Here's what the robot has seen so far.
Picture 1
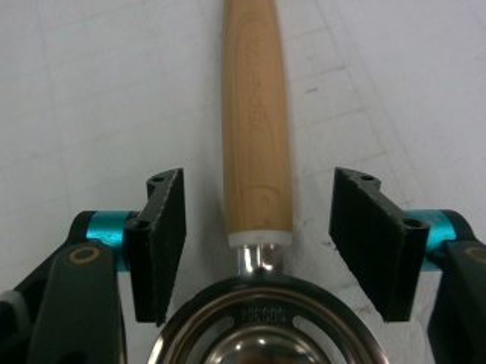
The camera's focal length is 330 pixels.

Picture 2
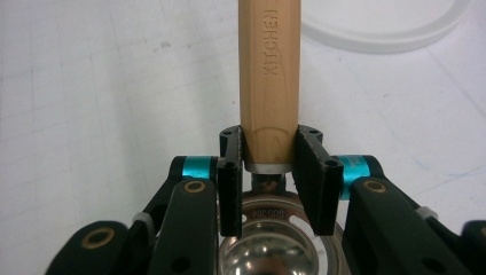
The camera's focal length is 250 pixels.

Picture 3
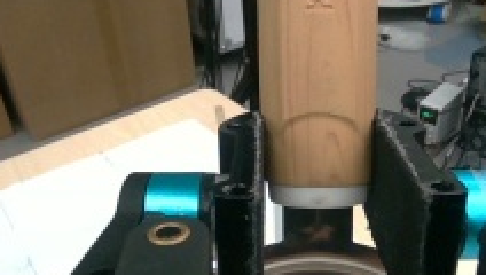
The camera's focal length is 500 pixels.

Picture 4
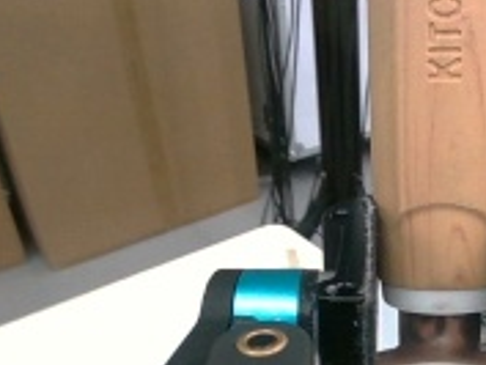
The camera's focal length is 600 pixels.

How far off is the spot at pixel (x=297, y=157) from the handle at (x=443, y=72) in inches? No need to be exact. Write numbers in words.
eighty-seven inches
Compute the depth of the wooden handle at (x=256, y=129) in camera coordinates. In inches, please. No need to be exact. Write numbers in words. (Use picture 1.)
four inches
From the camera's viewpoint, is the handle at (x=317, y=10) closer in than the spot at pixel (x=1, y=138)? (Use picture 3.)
yes
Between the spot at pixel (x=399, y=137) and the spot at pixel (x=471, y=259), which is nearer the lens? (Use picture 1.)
the spot at pixel (x=471, y=259)
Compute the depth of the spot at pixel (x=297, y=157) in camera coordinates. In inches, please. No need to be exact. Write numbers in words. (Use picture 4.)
ninety inches
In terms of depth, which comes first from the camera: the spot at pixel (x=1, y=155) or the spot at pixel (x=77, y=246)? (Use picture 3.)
the spot at pixel (x=77, y=246)
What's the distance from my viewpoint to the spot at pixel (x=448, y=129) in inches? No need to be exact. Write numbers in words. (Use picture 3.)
sixty-six inches
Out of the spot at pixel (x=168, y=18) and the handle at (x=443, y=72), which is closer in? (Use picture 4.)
the handle at (x=443, y=72)
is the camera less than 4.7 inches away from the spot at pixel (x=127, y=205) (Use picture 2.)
no
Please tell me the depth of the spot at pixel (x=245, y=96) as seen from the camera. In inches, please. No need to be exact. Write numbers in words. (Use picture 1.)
four inches
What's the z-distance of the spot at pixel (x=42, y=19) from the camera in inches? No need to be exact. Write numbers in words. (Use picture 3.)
seventy-one inches
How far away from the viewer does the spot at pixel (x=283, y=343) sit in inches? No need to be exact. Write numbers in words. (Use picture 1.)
four inches
